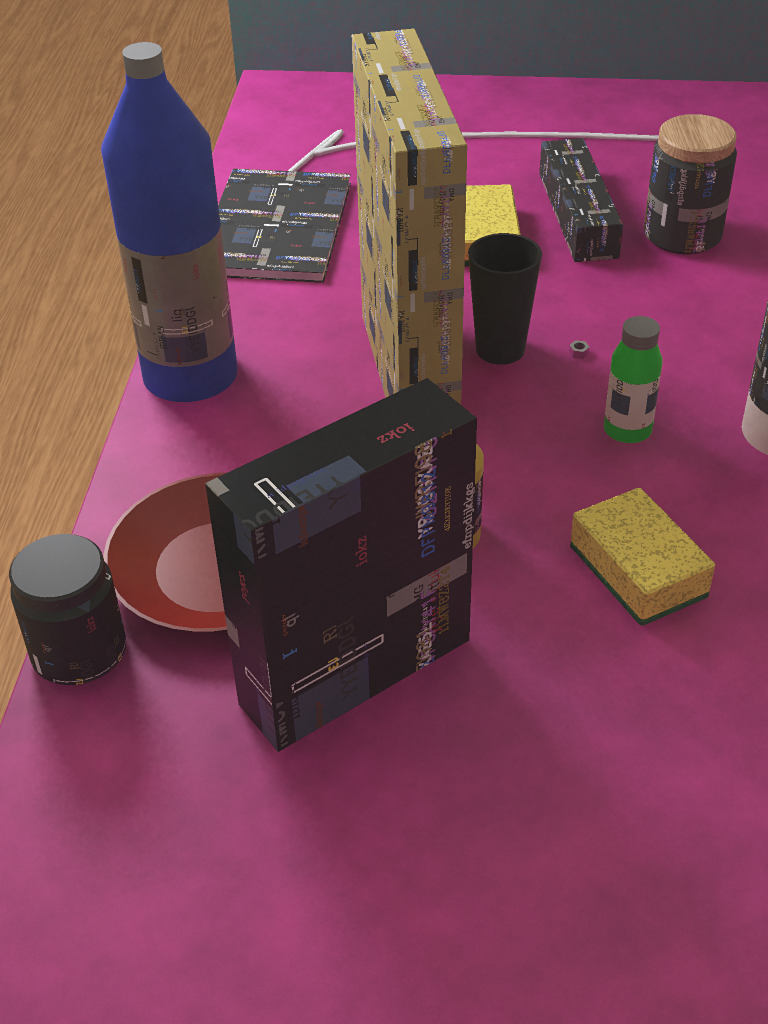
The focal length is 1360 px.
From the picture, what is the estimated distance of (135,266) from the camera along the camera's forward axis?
113.6 cm

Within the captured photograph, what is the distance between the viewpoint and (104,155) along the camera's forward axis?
108.3 cm

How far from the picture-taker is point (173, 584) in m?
1.06

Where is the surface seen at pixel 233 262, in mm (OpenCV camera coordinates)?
(-152, -251, 1367)

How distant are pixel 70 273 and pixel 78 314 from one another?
0.16 meters

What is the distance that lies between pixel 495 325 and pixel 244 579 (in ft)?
1.55

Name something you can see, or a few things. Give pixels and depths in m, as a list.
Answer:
- bottle (169, 234): 1.106 m
- jar (690, 183): 1.321 m

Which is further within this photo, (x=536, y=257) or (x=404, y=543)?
(x=536, y=257)

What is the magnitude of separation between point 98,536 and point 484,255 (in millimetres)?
428

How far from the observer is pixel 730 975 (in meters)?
0.82

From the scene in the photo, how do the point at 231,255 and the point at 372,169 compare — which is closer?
the point at 372,169

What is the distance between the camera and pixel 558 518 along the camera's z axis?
1.11 m

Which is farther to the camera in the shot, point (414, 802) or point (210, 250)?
point (210, 250)

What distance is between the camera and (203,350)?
119.3 cm

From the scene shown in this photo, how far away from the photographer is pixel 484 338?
4.070ft

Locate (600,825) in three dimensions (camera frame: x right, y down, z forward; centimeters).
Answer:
(14.3, 20.7, 89.6)

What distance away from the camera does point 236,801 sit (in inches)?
36.04

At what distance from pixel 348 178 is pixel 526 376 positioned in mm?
378
